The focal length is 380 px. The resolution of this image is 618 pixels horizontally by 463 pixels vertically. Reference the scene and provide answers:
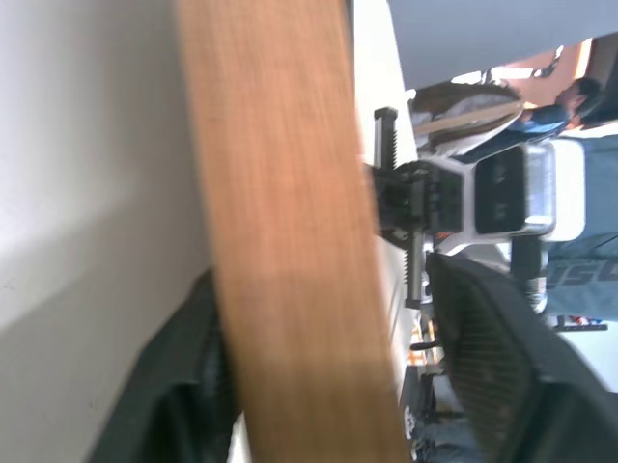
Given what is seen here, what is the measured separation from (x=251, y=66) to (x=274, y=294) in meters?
0.04

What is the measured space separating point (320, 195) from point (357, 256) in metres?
0.01

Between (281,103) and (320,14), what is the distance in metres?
0.02

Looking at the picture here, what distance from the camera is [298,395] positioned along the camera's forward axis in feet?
0.22

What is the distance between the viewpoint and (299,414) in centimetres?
6.9

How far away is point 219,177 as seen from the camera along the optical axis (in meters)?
0.07

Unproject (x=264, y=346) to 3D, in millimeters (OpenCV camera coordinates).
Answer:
(-8, 20, 67)

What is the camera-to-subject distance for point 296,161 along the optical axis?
73 mm

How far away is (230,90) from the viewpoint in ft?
0.24

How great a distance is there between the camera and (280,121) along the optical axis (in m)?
0.07

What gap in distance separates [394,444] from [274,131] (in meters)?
0.06

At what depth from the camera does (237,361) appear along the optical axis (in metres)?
0.07

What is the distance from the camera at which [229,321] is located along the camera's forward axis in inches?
2.68

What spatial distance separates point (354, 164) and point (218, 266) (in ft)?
0.11

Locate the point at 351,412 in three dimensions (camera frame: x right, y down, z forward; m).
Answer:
(0.008, 0.033, 0.069)

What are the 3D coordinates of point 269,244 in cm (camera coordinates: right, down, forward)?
(-0.7, 0.2, 7.0)

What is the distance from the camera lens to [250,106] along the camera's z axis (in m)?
0.07

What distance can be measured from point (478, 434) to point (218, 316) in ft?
0.17
